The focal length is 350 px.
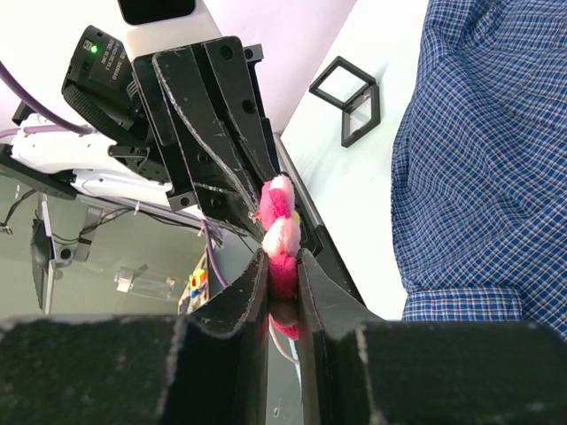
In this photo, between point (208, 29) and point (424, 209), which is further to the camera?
point (424, 209)

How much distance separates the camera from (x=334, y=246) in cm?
46.1

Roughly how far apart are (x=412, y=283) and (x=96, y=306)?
1021mm

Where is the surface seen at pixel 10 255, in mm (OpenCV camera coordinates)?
(-819, 121, 1011)

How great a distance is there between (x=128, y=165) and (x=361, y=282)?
0.902 feet

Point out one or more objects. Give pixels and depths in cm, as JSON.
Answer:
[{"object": "brooch", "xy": [278, 226], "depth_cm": 12.8}, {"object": "shirt", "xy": [486, 150], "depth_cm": 27.4}]

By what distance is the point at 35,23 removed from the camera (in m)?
0.583

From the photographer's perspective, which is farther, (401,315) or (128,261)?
(128,261)

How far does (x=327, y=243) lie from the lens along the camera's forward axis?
0.465 meters

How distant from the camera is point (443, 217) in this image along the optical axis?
1.018 feet

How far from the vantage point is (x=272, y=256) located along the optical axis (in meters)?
0.128

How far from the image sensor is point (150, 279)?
3.359 feet

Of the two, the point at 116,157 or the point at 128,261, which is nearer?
the point at 116,157

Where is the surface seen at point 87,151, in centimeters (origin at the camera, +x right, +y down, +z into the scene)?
(-22.7, -7.1, 38.8)

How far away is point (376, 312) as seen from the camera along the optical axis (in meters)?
0.352

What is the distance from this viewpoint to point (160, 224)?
952mm

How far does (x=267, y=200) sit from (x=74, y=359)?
0.105 m

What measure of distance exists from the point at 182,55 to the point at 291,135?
544 mm
